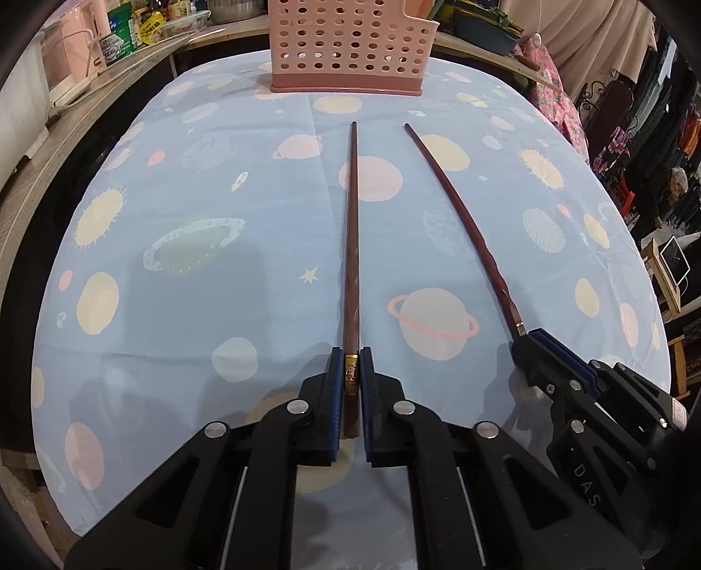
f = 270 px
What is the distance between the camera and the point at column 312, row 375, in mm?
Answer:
roughly 125 mm
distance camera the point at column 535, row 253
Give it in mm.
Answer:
roughly 173 mm
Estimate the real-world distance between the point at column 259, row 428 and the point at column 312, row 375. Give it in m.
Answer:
roughly 0.061 m
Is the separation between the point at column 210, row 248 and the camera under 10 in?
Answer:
yes
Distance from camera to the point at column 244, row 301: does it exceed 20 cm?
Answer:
no
